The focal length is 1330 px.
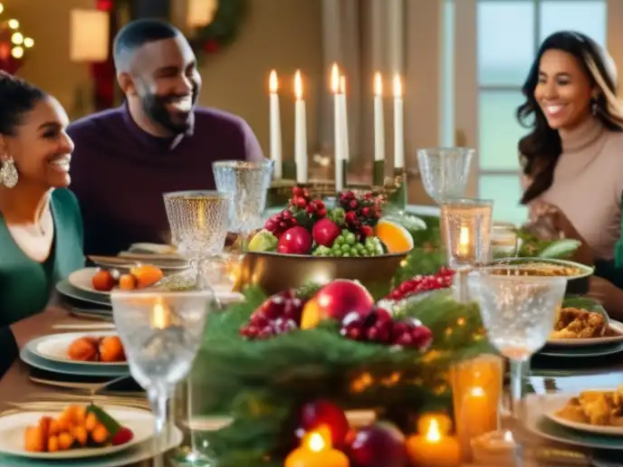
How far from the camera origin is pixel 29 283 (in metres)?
2.57

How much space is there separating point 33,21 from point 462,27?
6.46ft

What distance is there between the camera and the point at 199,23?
18.3ft

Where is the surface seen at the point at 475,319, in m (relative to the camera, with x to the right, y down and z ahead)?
(0.19, 0.10, 1.55)

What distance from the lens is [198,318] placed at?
131cm

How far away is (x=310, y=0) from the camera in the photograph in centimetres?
561

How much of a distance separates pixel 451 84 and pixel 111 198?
5.84ft

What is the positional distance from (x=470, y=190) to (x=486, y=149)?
6.5 inches

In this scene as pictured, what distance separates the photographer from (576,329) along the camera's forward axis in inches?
79.0

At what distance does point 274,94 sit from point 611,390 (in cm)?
127

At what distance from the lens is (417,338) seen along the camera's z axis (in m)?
1.44

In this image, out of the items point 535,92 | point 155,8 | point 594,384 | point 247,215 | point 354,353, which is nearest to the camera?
point 354,353

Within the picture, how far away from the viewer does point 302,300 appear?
171 cm

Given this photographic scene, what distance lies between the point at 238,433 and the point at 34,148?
4.67ft

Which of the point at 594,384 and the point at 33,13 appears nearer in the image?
the point at 594,384

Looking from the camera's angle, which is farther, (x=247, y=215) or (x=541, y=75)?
(x=541, y=75)

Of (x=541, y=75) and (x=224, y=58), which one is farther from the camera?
(x=224, y=58)

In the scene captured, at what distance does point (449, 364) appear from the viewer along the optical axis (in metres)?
1.45

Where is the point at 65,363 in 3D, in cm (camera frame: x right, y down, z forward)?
(-35, 19, 190)

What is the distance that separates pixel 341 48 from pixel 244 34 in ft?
2.60

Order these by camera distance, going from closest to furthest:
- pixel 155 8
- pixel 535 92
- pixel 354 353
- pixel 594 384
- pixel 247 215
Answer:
pixel 354 353 → pixel 594 384 → pixel 247 215 → pixel 535 92 → pixel 155 8

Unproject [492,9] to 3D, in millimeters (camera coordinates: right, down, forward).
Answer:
(650, -807, 4761)

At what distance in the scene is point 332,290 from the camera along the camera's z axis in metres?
1.58
